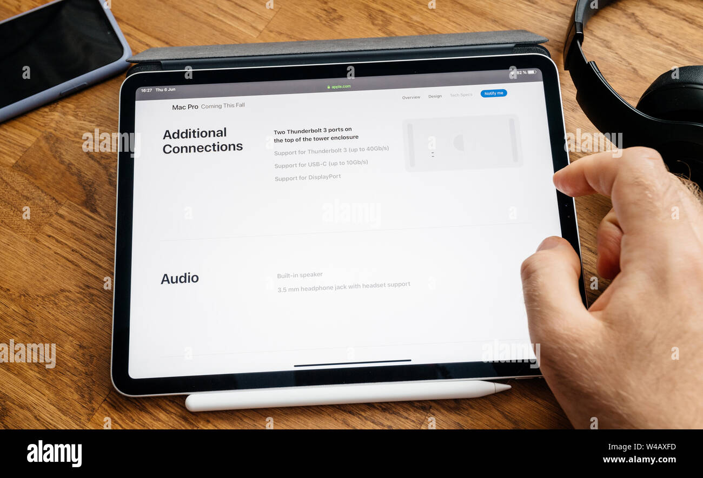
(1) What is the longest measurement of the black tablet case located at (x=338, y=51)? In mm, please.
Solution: 239 millimeters.
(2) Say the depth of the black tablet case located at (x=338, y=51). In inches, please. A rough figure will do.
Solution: 12 inches.
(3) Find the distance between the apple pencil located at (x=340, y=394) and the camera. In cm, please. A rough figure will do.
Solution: 28 centimeters.
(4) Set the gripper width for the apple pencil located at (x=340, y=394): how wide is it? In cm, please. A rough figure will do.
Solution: 1 centimeter.
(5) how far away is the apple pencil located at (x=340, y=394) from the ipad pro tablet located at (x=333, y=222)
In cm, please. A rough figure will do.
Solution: 9 centimeters.
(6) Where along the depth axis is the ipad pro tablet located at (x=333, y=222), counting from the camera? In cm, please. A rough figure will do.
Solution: 29 centimeters.
